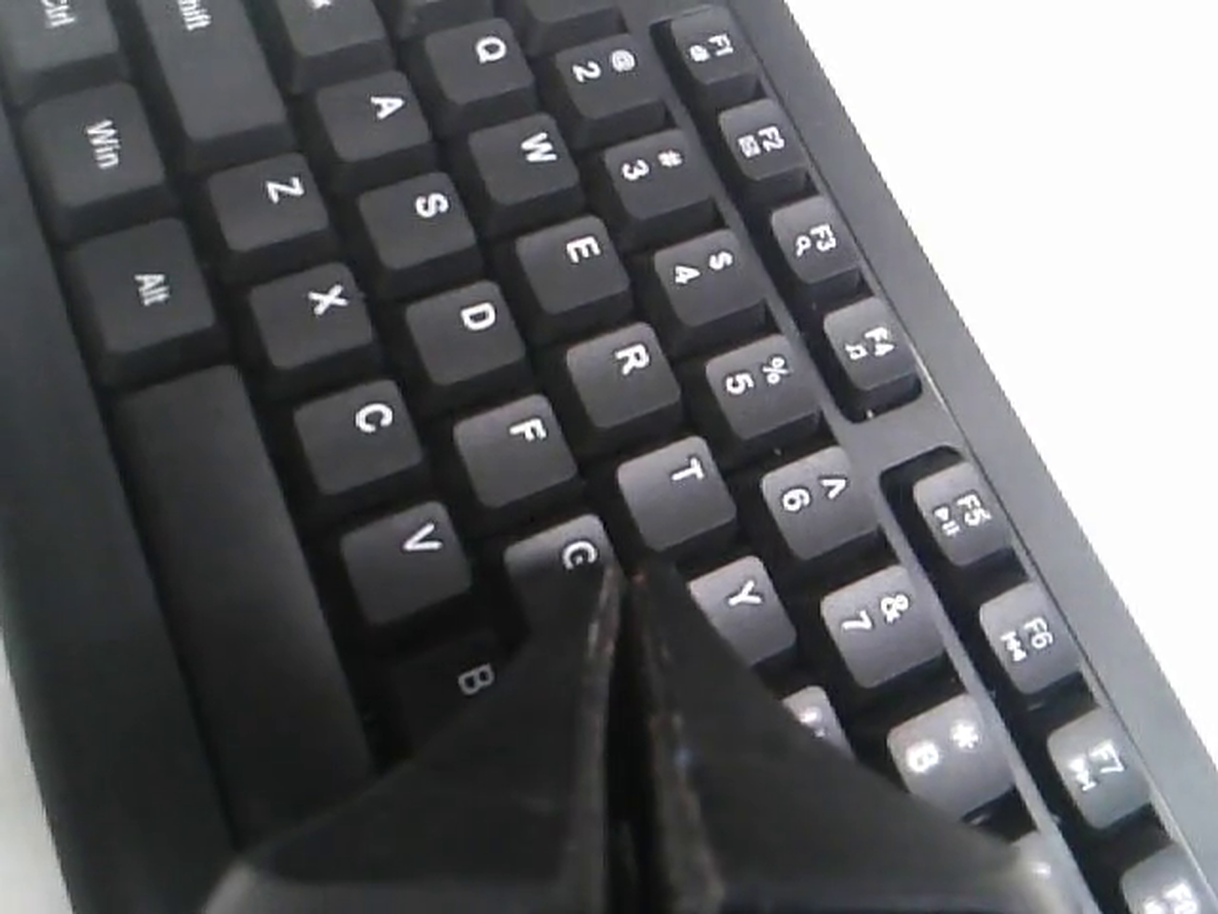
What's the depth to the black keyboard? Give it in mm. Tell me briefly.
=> Estimated at 132 millimetres.
